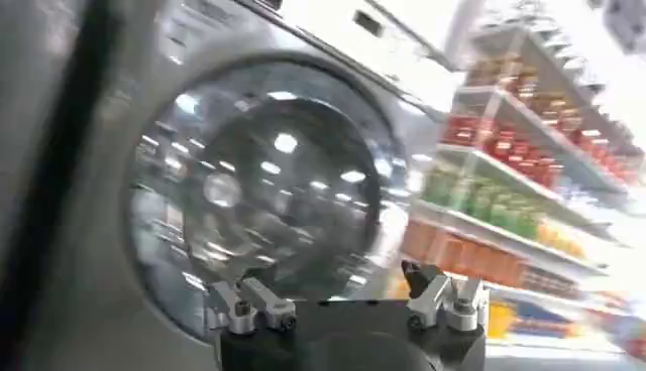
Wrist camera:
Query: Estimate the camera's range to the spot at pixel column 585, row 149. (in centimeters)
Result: 210.7 cm
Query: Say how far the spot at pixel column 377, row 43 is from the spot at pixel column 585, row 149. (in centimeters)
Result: 212.4 cm
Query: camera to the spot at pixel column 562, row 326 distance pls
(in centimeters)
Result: 274.2 cm
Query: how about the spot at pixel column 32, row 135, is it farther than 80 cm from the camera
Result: nope
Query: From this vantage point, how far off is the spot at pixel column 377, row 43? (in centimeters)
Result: 65.6 cm
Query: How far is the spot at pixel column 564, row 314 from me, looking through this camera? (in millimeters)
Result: 2892 mm
